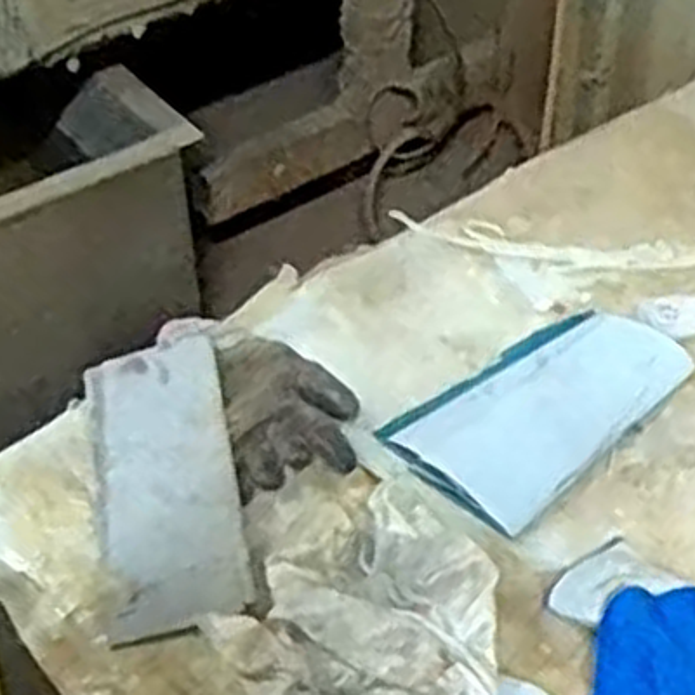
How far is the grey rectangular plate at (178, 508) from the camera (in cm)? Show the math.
Endpoints: (144, 348), (184, 629)
Actual size ~ 19.5 cm
Size in the image = sqrt((184 - 144)**2 + (629 - 348)**2) = 284 px
Focal length ~ 1210 px
Depth = focal length * actual size / size in the image = 1210 * 19.5 / 284 = 83.1 cm
